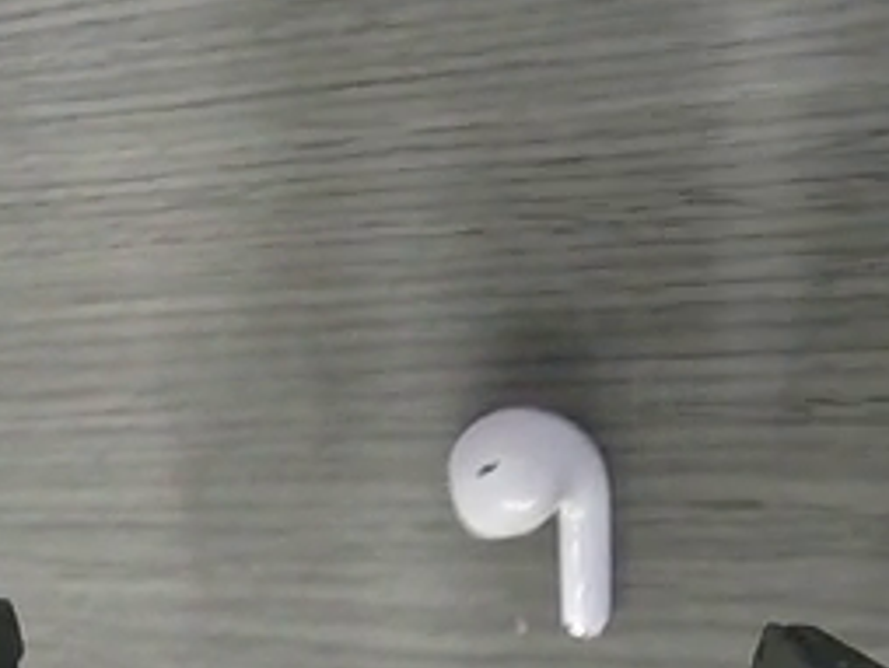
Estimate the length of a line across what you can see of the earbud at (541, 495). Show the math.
Real size ≈ 2.6 cm
Endpoints: (473, 425), (612, 568)
Size in pixels = √((612 - 473)² + (568 - 425)²) = 199 px
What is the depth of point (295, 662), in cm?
19.4
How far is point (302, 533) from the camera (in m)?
0.19
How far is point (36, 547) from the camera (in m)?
0.20
